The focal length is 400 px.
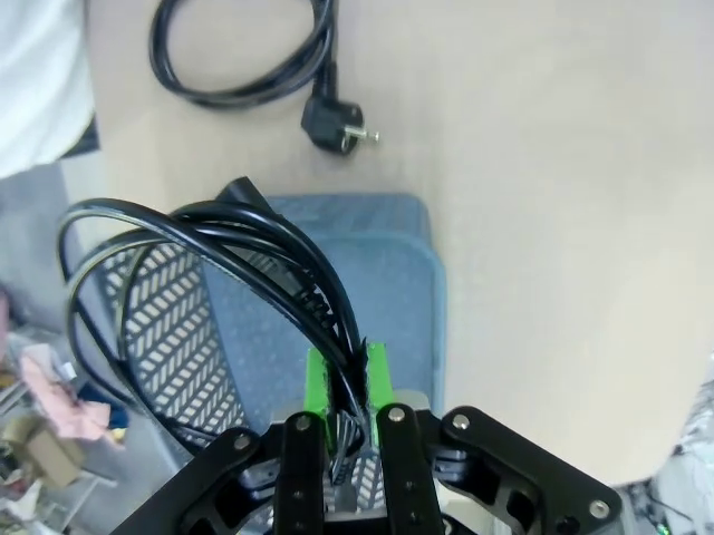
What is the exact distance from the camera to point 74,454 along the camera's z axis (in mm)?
2305

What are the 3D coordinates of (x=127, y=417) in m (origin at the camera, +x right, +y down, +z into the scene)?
(-1.348, 0.838, 1.990)

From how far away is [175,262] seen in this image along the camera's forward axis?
0.313 m

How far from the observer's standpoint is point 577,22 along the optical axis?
21.7 cm

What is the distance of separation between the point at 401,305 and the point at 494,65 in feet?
0.656

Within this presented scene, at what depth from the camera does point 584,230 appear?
11.00 inches

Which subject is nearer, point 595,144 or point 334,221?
point 334,221

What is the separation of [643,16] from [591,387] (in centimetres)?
32.9

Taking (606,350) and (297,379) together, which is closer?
(606,350)

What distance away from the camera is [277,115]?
0.943 ft

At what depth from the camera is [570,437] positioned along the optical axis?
36.4cm

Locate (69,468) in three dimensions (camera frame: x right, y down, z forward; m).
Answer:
(-2.195, 1.480, 2.245)

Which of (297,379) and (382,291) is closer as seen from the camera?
(382,291)

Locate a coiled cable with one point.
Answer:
[224,239]

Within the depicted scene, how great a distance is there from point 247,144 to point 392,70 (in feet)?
0.413

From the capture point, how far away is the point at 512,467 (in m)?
0.085

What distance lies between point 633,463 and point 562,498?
44.5 cm

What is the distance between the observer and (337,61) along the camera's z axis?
10.37 inches
